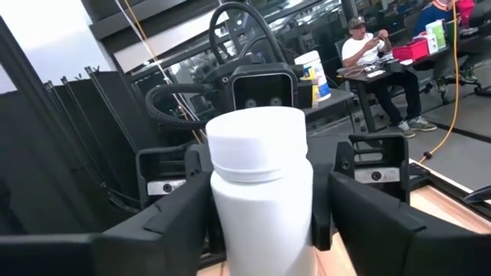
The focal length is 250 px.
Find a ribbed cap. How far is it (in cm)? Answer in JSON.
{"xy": [258, 134], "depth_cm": 7.3}
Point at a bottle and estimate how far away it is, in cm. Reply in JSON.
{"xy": [261, 176], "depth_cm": 7.7}
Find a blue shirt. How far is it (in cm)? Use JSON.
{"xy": [435, 12], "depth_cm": 206.0}
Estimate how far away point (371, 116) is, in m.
2.557
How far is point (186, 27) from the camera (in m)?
3.022
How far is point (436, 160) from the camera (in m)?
1.971
